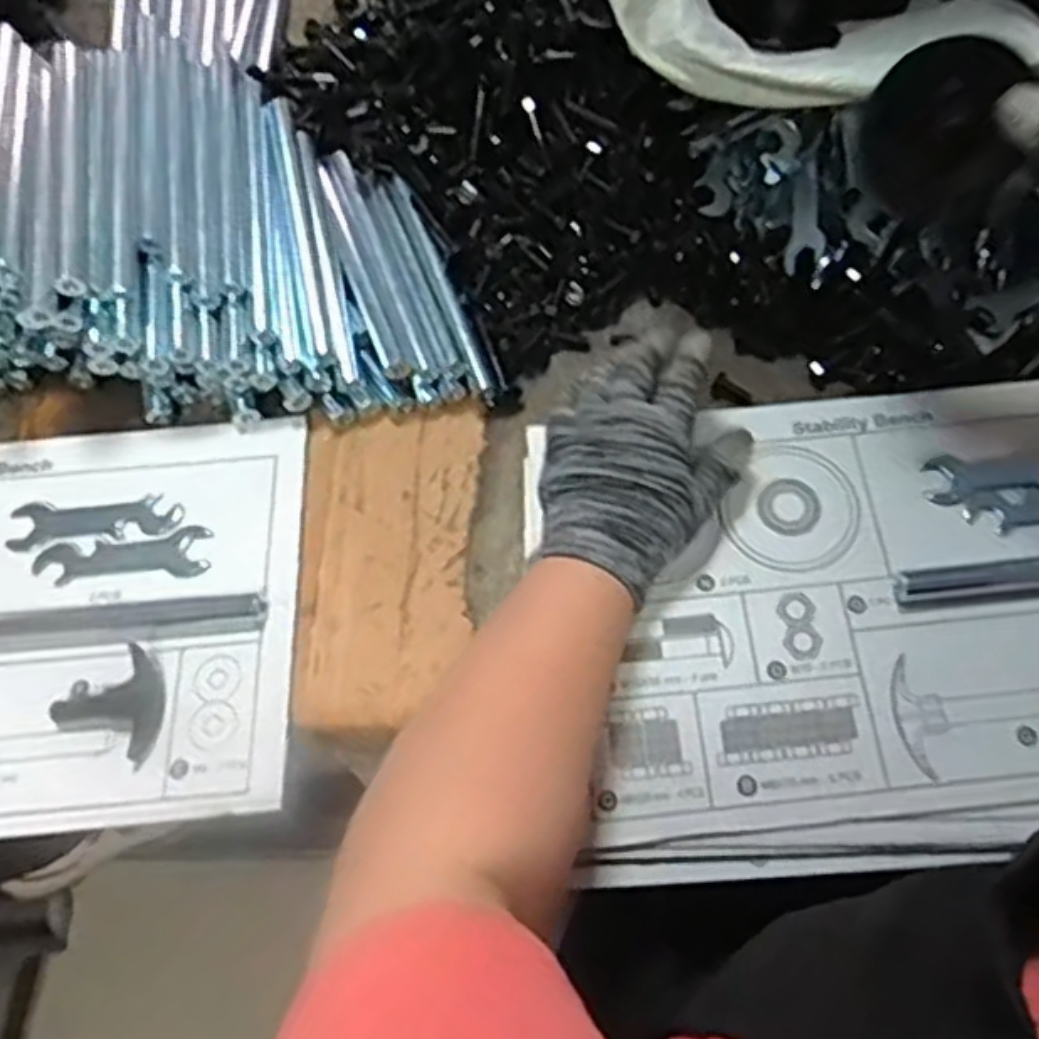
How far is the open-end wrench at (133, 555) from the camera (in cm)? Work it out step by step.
Edges: (31, 570), (207, 560)
Actual size across the view ≈ 9.6 cm
Size in pixels = √((207 - 31)² + (570 - 560)²) = 176 px
Focal length ≈ 940 px
Distance from the camera = focal length · actual size / size in pixels = 940 · 9.6 / 176 = 51.3 cm
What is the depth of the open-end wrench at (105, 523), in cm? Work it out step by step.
Edges: (7, 540), (182, 518)
Actual size across the view ≈ 9.8 cm
Size in pixels = √((182 - 7)² + (540 - 518)²) = 176 px
Distance from the camera = focal length · actual size / size in pixels = 940 · 9.8 / 176 = 52.3 cm
